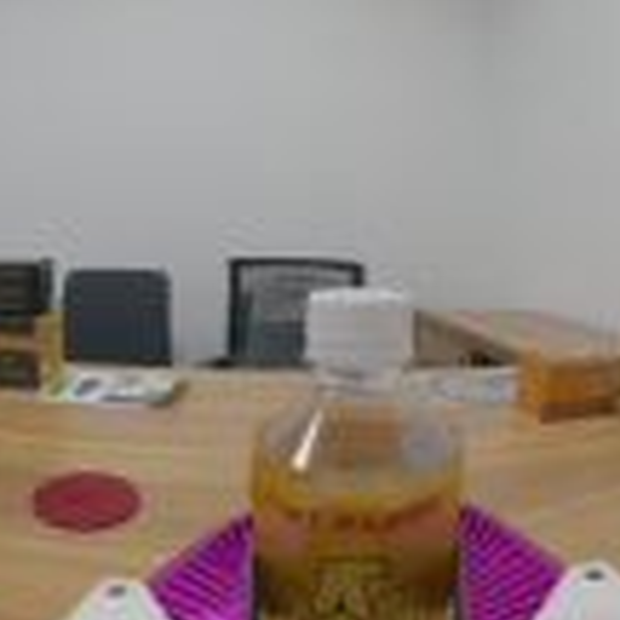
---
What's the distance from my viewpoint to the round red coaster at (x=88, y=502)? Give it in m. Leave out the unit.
0.331

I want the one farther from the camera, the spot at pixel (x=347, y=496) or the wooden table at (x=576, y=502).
wooden table at (x=576, y=502)

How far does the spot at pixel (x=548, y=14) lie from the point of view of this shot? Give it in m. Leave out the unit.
1.488

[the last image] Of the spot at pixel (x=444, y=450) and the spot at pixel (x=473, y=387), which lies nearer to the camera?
spot at pixel (x=444, y=450)

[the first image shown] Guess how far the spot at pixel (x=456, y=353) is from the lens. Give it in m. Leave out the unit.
1.372

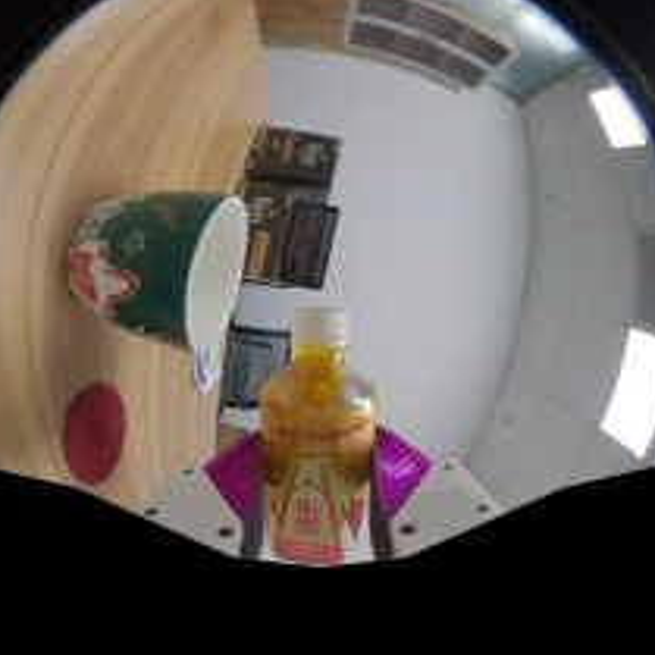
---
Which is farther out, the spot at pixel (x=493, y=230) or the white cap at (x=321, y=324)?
spot at pixel (x=493, y=230)

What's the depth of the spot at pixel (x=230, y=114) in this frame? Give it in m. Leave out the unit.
0.245

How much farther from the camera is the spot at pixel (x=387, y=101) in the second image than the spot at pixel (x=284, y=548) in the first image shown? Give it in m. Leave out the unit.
1.336

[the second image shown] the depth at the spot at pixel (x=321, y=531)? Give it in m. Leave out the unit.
0.112

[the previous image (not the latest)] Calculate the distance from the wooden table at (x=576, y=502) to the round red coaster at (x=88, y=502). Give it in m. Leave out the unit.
0.392

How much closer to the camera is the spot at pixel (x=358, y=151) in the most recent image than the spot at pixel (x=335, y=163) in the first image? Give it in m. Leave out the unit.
0.383

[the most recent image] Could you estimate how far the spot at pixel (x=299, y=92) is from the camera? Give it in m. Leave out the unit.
1.378

